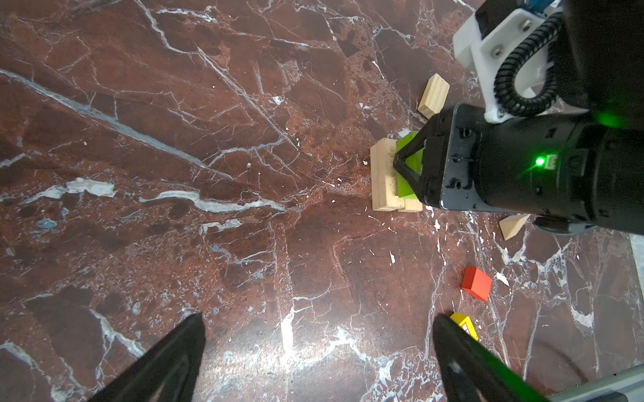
The vertical direction in the picture that takes the grooved tan block at <434, 95> to the red cube at <477, 282> is down.
To be in the horizontal centre of the wrist-camera image, the grooved tan block at <434, 95> would need to be nudged to the left.
the way the red cube at <477, 282> has to move sideways to be horizontally centred in the shot: left.
